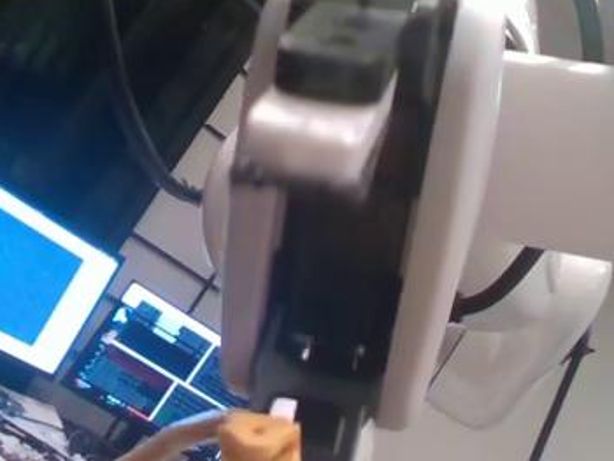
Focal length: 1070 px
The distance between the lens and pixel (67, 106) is 295.5 centimetres.
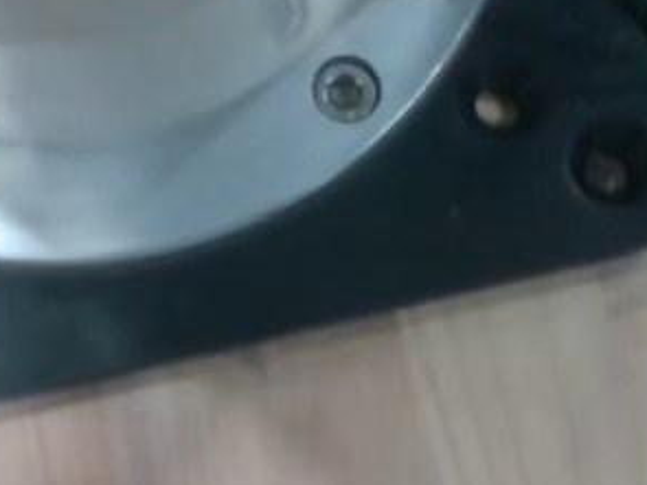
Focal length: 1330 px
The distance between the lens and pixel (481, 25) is 17.1 centimetres.
